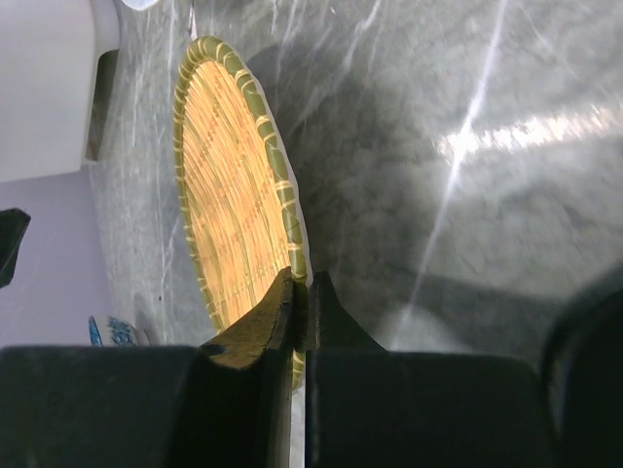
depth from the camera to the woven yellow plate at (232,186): 8 inches.
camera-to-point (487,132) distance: 4 inches.
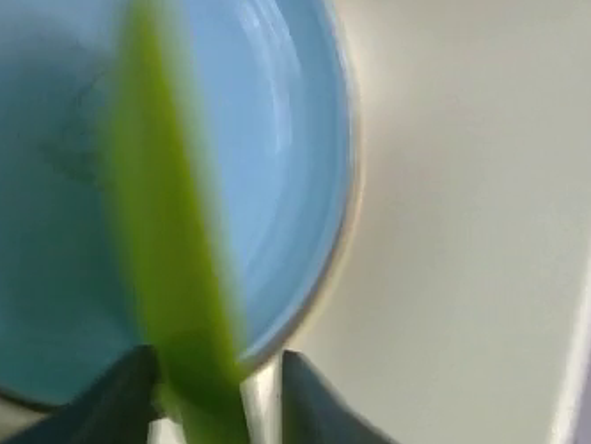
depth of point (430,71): 15 inches.
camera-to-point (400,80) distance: 15 inches.
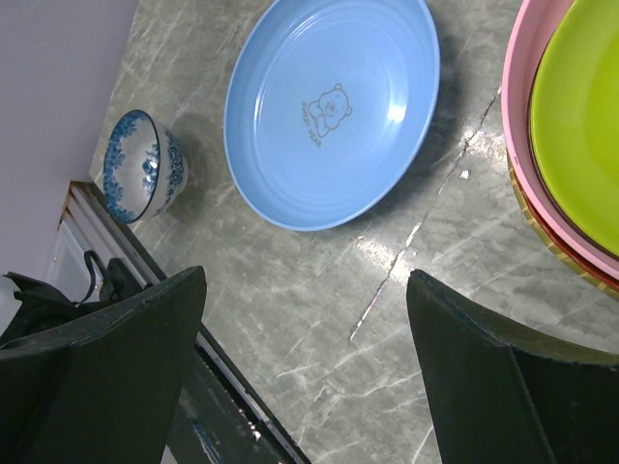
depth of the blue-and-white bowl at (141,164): 18 inches.
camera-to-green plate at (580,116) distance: 7 inches.
